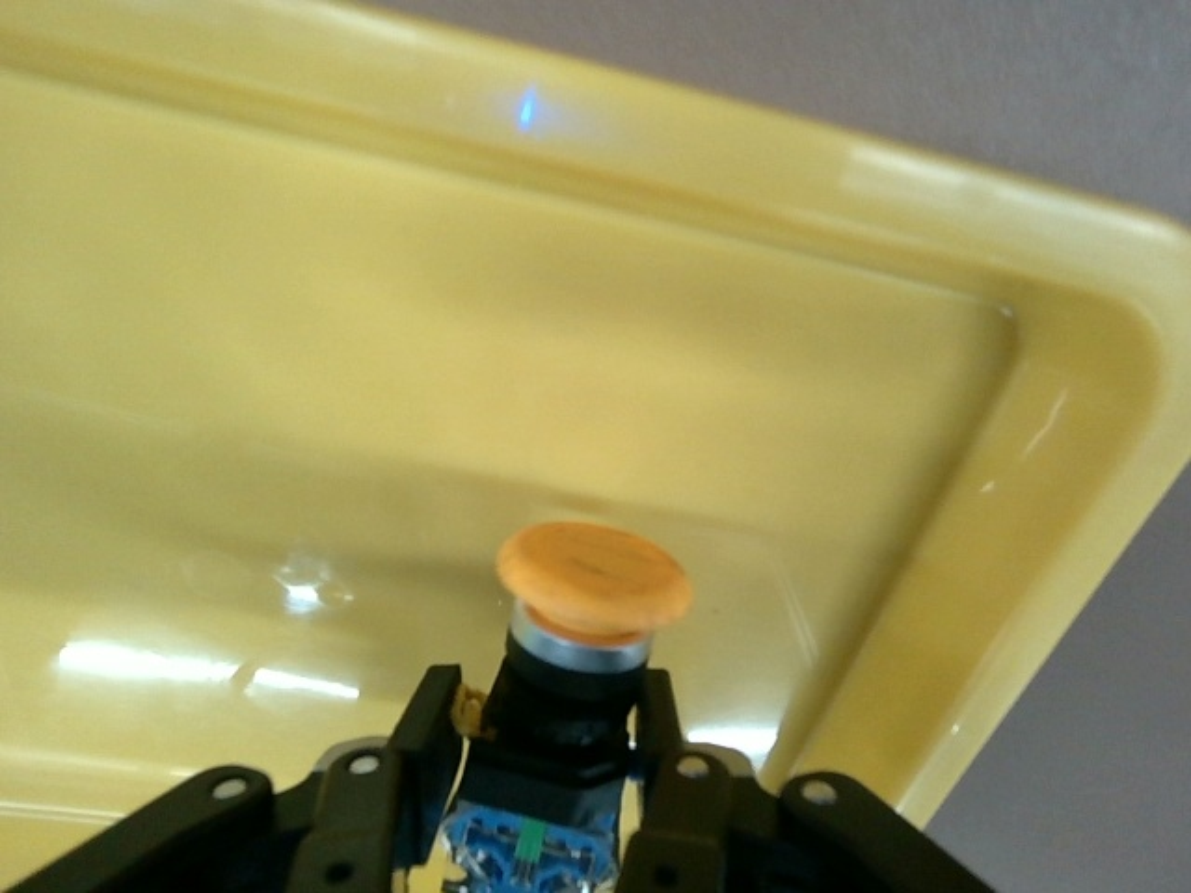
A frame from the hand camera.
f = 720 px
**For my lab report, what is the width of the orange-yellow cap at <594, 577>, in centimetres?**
4.0

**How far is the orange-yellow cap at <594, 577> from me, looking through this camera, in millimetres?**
144

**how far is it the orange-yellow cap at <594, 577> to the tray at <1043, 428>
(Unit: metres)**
0.100

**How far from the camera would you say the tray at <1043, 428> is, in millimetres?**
152

